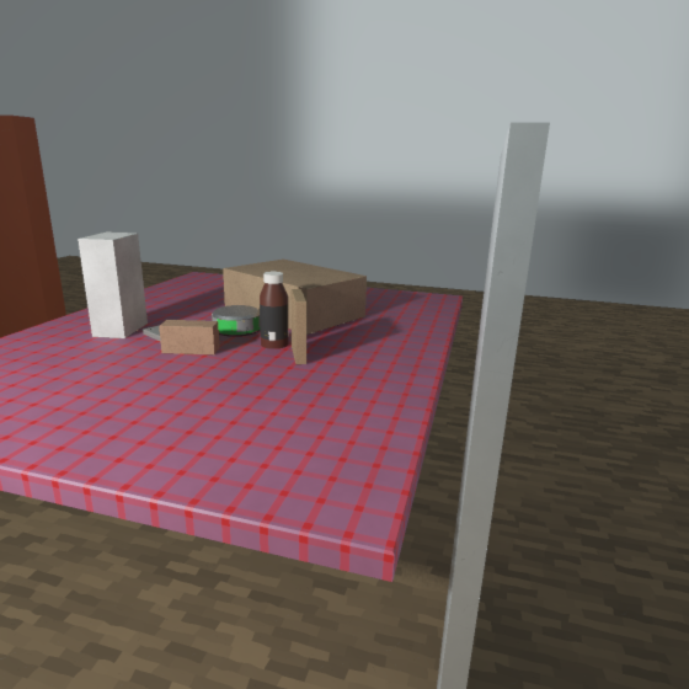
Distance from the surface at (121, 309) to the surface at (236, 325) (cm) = 19 centimetres
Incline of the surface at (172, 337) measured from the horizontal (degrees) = 90°
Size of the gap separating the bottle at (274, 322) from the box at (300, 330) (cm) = 1 centimetre
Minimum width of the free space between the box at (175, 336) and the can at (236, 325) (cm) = 5 centimetres
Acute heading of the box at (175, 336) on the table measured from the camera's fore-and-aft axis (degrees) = 90°
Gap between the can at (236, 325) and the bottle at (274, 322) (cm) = 4 centimetres
